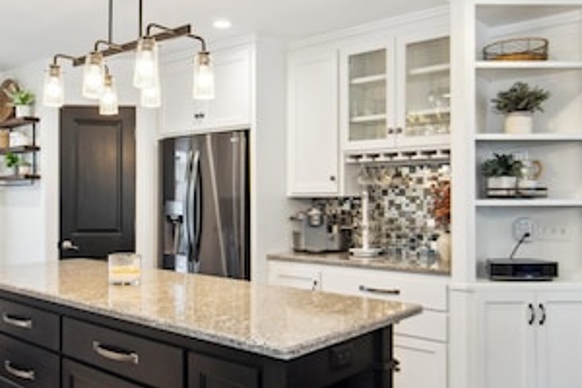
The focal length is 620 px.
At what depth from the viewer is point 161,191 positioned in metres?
4.79

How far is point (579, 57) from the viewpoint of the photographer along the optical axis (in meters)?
3.70

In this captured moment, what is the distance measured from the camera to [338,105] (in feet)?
14.0

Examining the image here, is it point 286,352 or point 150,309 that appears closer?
point 286,352

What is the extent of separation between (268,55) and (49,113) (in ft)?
6.26

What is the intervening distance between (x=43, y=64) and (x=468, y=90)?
3.34 meters

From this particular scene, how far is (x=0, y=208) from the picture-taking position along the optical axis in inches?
210

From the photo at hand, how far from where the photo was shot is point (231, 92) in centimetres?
437

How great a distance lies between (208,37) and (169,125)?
84 centimetres

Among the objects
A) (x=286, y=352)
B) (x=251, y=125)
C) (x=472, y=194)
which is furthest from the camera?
(x=251, y=125)

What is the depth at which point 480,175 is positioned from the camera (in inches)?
149

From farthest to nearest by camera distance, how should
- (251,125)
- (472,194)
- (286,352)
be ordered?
(251,125) → (472,194) → (286,352)

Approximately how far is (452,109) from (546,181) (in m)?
0.77

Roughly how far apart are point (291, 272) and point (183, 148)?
1.26 m

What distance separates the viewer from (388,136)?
4.05 metres

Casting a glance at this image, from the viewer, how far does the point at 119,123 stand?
4915 mm

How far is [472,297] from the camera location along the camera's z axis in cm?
354

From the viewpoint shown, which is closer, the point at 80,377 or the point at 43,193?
the point at 80,377

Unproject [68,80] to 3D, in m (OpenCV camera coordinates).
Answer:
(-1.83, -0.93, 4.84)

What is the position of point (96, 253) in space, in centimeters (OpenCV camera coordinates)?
(-160, 48, 497)

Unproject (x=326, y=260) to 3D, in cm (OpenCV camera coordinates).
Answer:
(21, 41, 404)

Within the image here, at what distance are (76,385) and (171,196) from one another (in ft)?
7.75
